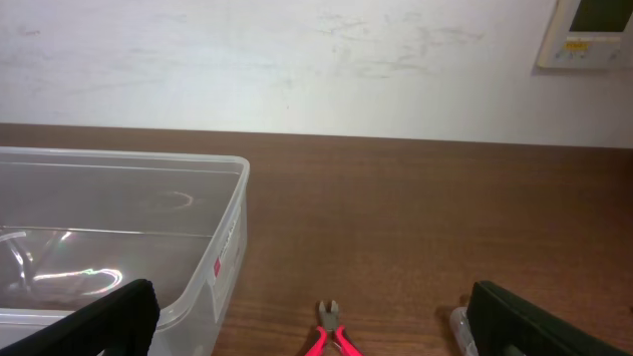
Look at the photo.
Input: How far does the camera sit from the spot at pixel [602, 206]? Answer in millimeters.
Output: It's 440mm away.
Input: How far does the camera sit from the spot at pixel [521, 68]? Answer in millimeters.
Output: It's 538mm away.
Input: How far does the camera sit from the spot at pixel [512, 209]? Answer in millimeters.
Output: It's 428mm away.
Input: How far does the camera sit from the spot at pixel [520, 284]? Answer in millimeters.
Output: It's 319mm away.
